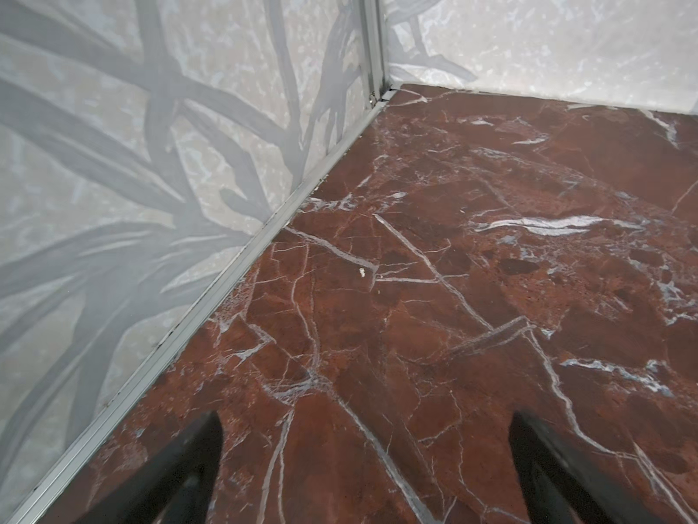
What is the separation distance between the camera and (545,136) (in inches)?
11.75

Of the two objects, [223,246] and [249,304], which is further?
[223,246]

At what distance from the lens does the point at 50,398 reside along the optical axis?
24.6 cm

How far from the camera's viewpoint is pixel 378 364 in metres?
0.201

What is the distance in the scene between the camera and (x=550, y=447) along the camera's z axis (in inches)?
2.84

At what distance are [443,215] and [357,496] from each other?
0.678 feet

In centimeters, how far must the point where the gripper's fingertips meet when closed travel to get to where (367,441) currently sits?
9.7

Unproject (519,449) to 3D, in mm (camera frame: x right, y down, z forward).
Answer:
(52, 53, 87)

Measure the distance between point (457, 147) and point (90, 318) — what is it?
0.370 metres

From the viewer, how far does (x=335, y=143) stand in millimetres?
447

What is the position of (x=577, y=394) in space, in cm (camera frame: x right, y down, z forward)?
(13.6, 7.3, 16.7)

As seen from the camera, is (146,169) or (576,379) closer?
(576,379)

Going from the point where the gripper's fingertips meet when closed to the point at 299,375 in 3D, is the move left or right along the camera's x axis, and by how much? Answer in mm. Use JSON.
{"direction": "left", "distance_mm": 39}

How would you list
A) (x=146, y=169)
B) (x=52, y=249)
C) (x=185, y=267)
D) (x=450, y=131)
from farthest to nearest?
(x=450, y=131)
(x=185, y=267)
(x=146, y=169)
(x=52, y=249)

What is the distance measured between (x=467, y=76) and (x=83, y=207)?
448 mm

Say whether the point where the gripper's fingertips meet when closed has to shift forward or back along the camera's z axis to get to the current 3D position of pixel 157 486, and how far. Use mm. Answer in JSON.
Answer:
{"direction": "back", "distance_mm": 23}

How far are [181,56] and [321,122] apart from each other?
0.627 ft

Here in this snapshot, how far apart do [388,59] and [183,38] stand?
29.9 cm

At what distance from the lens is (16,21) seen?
176 mm

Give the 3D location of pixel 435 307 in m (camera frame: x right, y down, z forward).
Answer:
(0.065, 0.032, 0.216)

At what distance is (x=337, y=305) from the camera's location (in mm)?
233

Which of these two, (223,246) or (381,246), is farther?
(223,246)

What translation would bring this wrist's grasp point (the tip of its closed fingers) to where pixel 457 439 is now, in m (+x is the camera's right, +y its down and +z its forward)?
(0.058, 0.045, 0.073)

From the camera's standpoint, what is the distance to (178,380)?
0.224 meters

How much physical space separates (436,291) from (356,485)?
12.9 cm

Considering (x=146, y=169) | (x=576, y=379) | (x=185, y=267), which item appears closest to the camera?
(x=576, y=379)

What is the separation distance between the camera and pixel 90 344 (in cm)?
25.8
